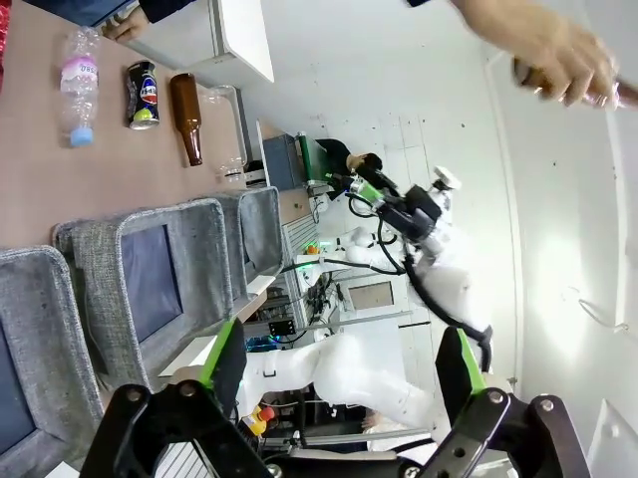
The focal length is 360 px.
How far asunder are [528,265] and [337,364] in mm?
2235

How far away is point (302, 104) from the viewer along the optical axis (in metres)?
2.807

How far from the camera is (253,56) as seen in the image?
1.300 m

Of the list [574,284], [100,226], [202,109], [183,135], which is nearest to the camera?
[100,226]

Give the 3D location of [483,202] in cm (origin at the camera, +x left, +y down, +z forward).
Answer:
(-127.8, -32.3, 259.2)

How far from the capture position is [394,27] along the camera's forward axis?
220.5 centimetres

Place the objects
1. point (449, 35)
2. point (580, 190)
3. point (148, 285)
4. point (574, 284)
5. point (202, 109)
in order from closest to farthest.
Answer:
point (148, 285)
point (202, 109)
point (580, 190)
point (574, 284)
point (449, 35)

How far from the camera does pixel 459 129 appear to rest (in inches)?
100.31

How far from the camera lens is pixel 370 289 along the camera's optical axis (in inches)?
94.51

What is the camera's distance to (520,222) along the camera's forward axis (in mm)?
2479

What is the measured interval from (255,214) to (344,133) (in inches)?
79.67

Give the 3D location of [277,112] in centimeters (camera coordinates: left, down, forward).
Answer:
(34.4, -110.4, 286.7)

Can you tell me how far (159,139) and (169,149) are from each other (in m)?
0.034

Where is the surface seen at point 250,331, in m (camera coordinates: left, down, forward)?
(0.408, 0.520, 2.099)

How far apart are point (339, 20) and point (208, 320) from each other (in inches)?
89.50

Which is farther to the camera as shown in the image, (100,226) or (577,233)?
(577,233)

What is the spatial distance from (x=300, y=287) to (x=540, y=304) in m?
1.799

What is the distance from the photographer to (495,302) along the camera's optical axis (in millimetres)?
2691

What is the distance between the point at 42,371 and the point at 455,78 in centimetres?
294.9

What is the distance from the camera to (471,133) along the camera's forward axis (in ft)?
8.308

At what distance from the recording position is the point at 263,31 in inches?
58.84

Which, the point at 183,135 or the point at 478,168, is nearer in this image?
the point at 183,135

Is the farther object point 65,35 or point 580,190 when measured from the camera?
point 580,190
